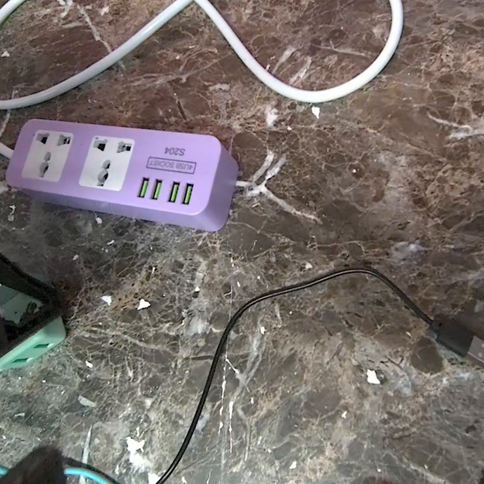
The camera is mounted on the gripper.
> the purple power strip how wide
Measure in inches.
2.1 inches.
> From this vantage point, how far off is the purple power strip in inches?
10.3 inches.
